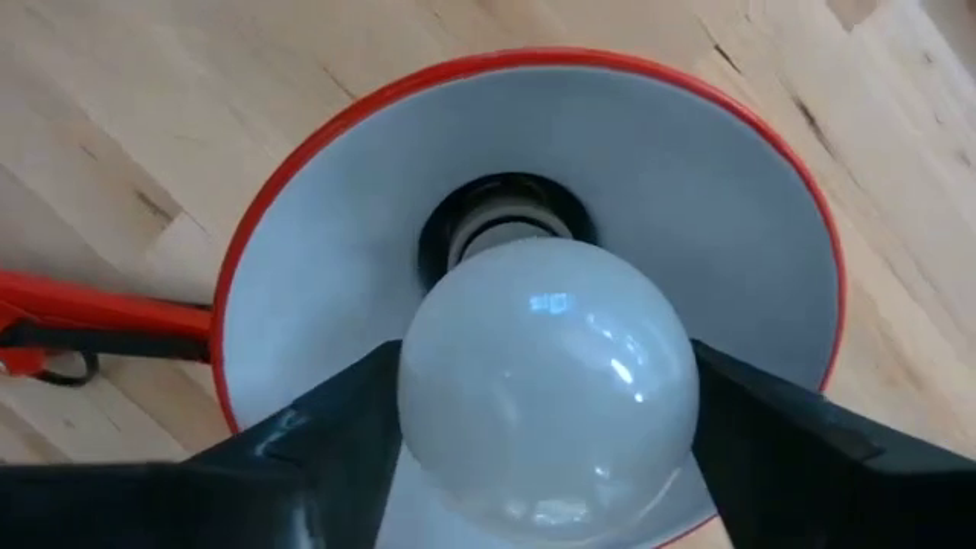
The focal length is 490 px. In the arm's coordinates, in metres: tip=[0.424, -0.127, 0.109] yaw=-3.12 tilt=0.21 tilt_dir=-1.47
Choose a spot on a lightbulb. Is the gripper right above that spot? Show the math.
Lightbulb: at (545, 388)
Where the gripper would land: (543, 359)
Offset right in the picture ~ -0.002 m
Offset up in the picture ~ 0.004 m
Picture right, in the arm's axes = (cos(yaw), sin(yaw)) = (cos(-3.12), sin(-3.12)) = (-1.000, -0.022)
Picture up, in the arm's axes = (-sin(yaw), cos(yaw)) = (0.022, -1.000)
Move = offset right * picture right + offset up * picture up = -0.002 * (-1.000, -0.022) + 0.004 * (0.022, -1.000) = (0.002, -0.004) m
Target = tip + move = (0.424, -0.127) + (0.002, -0.004) = (0.426, -0.131) m
Length of the move = sqrt(0.002**2 + (-0.004)**2) = 0.004 m
Lined up (within 0.02 m)? 0.004 < 0.02, so yes
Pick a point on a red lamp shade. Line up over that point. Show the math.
Red lamp shade: at (763, 229)
Where the gripper would land: (543, 359)
Offset right in the picture ~ 0.048 m
Offset up in the picture ~ 0.029 m
Picture right, in the arm's axes = (cos(yaw), sin(yaw)) = (cos(-3.12), sin(-3.12)) = (-1.000, -0.022)
Picture up, in the arm's axes = (-sin(yaw), cos(yaw)) = (0.022, -1.000)
Move = offset right * picture right + offset up * picture up = 0.048 * (-1.000, -0.022) + 0.029 * (0.022, -1.000) = (-0.047, -0.030) m
Target = tip + move = (0.424, -0.127) + (-0.047, -0.030) = (0.377, -0.157) m
Length of the move = sqrt((-0.047)**2 + (-0.030)**2) = 0.056 m
Lined up to begin with (within 0.02 m)? 0.056 >= 0.02, so no
